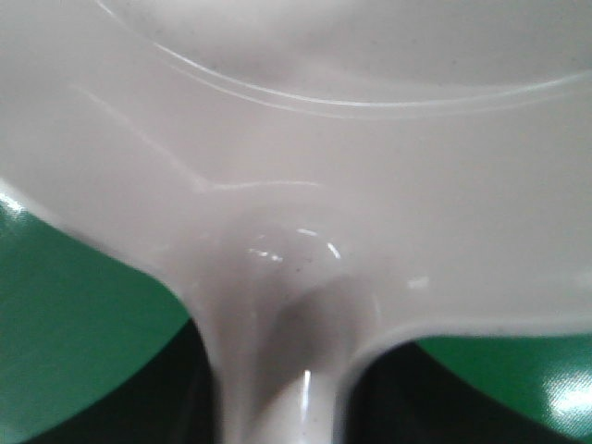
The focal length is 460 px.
[request] What depth would a depth sensor at the camera report for the point at (508,104), in meters?
[reply] 0.107
[request] What depth would a depth sensor at the camera report for the point at (225,208), in meters?
[reply] 0.109
[request] What depth would a depth sensor at the camera report for the point at (125,90), in meters?
[reply] 0.113
[request] What depth would a depth sensor at the camera report for the point at (216,207), in meters?
[reply] 0.108
[request] What depth would a depth sensor at the camera report for the point at (271,395), in meters?
[reply] 0.090
